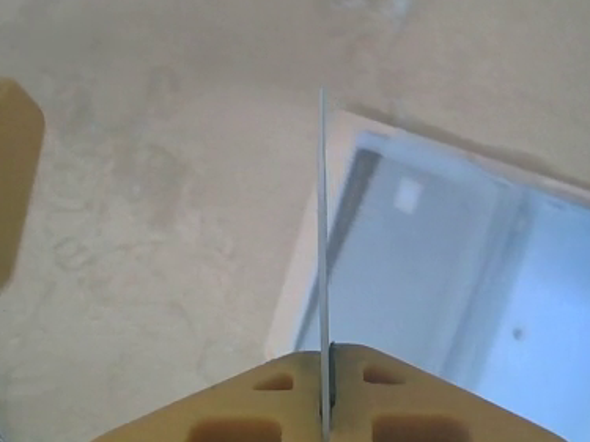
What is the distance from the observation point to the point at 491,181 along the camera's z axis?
19.7 centimetres

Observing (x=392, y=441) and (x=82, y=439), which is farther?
(x=82, y=439)

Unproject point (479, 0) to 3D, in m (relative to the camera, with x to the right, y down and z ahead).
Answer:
(0.064, -0.076, 0.204)

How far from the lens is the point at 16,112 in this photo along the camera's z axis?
0.129 meters

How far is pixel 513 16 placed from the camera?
19.5cm

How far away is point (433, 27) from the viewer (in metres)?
0.216

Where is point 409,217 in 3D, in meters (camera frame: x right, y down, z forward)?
(0.040, -0.001, 0.217)

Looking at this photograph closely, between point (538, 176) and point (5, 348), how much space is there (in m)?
0.383

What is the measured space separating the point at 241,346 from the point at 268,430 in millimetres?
207

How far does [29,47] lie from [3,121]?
0.366 m

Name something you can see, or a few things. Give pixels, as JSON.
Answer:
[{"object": "card", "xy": [324, 236]}]

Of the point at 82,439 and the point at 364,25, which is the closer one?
the point at 364,25

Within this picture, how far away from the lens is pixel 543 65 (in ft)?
0.617

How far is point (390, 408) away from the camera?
74mm

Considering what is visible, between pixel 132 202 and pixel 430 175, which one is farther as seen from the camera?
pixel 132 202

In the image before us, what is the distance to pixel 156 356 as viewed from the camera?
0.321 metres

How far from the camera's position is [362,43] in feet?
0.783

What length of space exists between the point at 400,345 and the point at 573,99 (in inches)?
3.92
